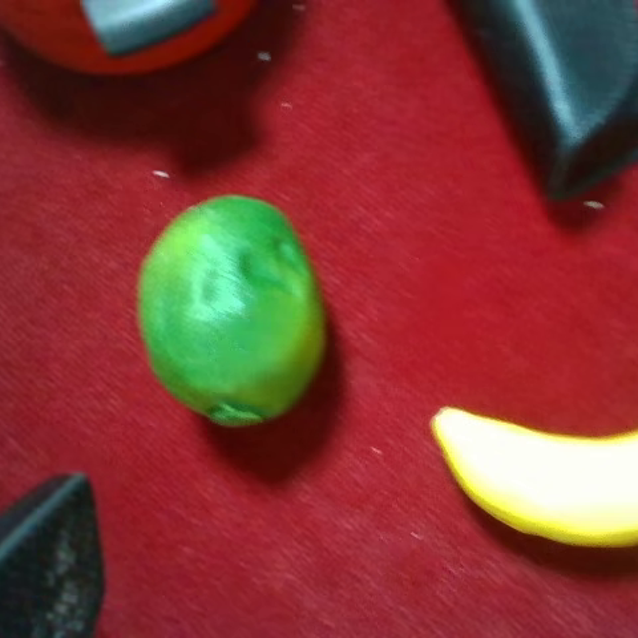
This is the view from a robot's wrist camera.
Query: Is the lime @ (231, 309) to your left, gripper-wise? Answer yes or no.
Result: Yes.
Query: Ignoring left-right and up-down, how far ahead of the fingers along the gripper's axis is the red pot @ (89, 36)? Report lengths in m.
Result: 0.243 m.
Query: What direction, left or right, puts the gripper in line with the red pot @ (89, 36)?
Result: Left.
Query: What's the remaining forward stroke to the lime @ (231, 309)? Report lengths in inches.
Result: 5.7 in.
